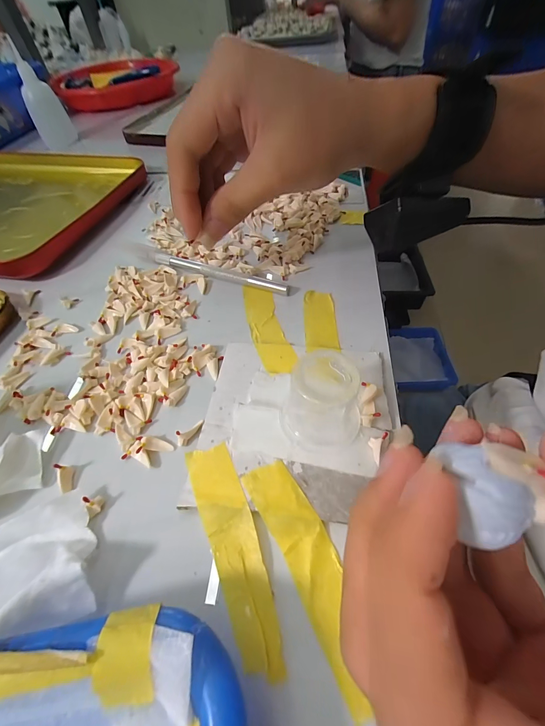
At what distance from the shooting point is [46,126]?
404 mm

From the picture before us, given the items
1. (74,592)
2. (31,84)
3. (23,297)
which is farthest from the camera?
(31,84)

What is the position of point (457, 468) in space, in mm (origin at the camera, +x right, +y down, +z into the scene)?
(42, 24, 71)

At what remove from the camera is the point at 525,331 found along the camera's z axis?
54.94 inches

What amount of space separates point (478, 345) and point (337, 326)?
5.187 ft

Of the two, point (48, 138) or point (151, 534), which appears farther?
point (48, 138)

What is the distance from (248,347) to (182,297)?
0.07 meters

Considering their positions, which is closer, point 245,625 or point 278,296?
point 245,625

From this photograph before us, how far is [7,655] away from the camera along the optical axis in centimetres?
8.5

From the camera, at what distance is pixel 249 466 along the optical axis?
5.56 inches

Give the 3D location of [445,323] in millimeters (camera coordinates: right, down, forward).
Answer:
(813, -186, 1457)

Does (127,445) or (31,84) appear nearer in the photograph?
(127,445)

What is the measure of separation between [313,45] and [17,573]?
108.6 centimetres

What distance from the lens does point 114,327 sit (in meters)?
0.20

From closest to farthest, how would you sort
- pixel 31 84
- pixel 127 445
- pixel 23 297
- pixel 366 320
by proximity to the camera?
pixel 127 445
pixel 366 320
pixel 23 297
pixel 31 84

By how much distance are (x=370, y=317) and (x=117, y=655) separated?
191mm

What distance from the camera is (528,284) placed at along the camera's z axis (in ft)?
4.26

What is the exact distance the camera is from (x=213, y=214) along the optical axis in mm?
176

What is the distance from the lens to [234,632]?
10.9cm

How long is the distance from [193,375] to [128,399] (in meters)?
0.04

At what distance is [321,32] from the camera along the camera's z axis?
0.76 metres

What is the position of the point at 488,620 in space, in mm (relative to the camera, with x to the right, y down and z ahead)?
(55, 66, 80)

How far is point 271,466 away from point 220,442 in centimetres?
2.8
